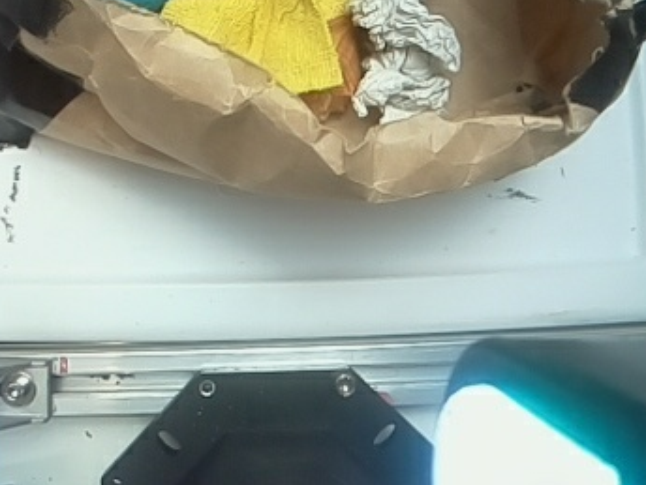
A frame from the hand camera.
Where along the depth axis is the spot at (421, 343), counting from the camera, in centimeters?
32.5 centimeters.

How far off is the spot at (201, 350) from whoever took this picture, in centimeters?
30.6 centimeters.

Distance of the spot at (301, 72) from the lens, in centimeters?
26.7 centimeters.

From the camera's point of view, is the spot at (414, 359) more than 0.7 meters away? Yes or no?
No.

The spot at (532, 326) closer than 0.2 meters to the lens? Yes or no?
No.

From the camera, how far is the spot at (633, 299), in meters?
0.343 meters.

